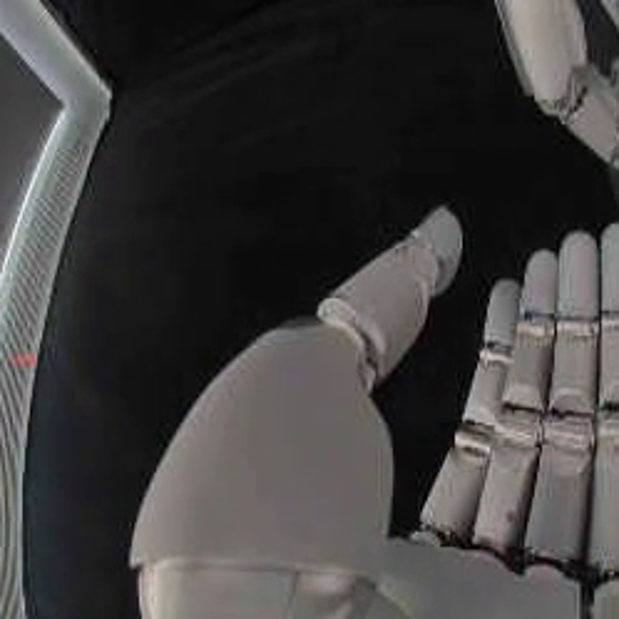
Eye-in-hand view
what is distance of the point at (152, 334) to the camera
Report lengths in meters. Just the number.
0.976

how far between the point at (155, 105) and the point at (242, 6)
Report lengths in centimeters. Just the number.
54.6

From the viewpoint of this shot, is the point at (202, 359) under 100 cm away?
Yes

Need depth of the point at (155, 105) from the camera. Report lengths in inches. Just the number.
59.2

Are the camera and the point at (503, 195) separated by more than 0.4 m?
Yes

